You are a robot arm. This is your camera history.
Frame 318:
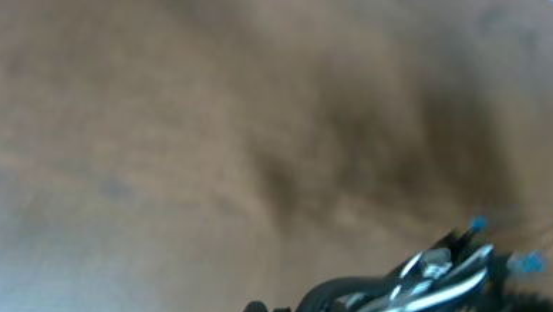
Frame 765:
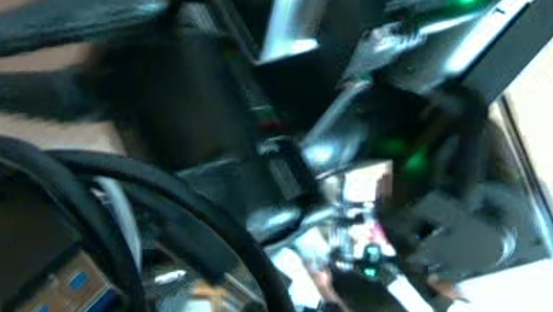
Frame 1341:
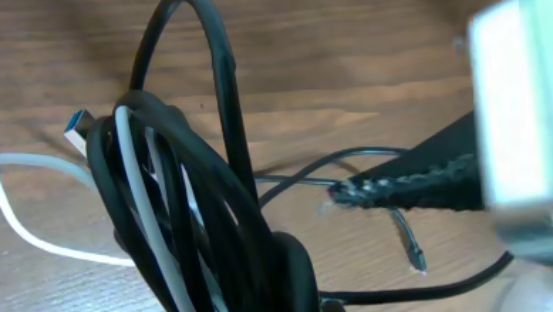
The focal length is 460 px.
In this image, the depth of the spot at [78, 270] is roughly 277 mm.
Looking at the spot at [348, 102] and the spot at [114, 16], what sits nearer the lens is the spot at [114, 16].
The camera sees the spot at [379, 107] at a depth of 372 mm.
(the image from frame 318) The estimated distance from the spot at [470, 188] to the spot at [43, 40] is 438 mm.
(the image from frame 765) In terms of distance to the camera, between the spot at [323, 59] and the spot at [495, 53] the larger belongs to the spot at [495, 53].
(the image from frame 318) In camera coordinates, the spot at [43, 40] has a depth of 308 mm.
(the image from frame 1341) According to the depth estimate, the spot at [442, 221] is 391 mm from the camera.
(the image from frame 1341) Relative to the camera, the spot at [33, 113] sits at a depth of 273 mm.
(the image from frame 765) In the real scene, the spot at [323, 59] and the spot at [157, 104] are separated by 66 mm, point to point.
